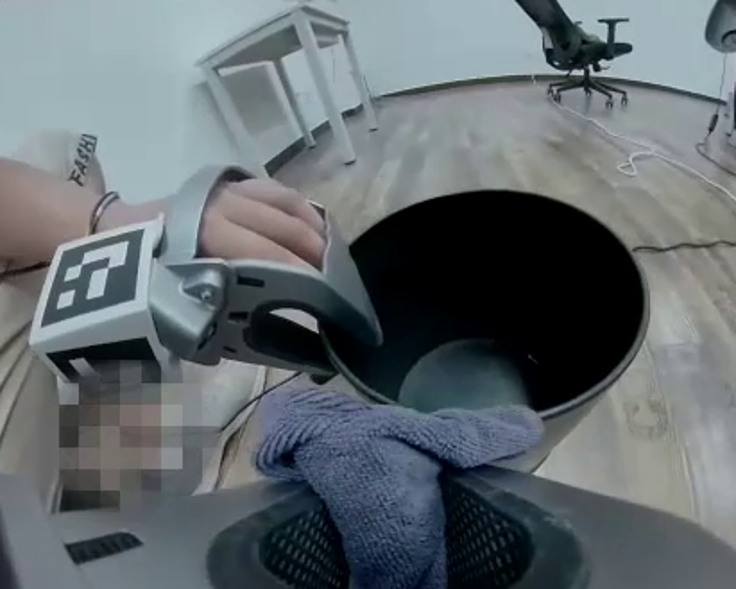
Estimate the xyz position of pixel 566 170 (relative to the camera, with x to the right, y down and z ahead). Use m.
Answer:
(0.644, -0.433, 0.733)

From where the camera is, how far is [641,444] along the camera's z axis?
0.205 m

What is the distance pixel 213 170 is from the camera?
0.501 feet

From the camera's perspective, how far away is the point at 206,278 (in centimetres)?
12.0

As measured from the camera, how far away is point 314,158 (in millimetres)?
1712

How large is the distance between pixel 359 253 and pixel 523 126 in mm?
1523

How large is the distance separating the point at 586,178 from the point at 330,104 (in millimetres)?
1098

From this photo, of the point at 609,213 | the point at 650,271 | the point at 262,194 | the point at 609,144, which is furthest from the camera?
the point at 609,144

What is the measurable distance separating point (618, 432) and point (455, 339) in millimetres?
263

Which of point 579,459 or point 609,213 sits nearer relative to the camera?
point 579,459

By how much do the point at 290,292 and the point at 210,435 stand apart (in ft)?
1.195

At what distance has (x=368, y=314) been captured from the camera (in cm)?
17.2

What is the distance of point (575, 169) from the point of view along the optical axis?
72.7 cm

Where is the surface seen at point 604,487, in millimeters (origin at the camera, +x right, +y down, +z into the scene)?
(272, 220, 195)

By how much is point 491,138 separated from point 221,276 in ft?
4.557

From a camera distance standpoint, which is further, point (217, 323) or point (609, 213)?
point (609, 213)

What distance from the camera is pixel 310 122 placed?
86.20 inches

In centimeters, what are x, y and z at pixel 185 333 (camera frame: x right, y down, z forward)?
(-8.4, 1.6, 11.4)

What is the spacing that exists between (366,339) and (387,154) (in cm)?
133.5

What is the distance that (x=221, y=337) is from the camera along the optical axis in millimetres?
165

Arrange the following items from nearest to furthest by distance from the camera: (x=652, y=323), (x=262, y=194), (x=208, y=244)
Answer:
(x=208, y=244)
(x=262, y=194)
(x=652, y=323)

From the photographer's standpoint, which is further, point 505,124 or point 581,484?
point 505,124

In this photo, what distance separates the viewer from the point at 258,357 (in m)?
0.187
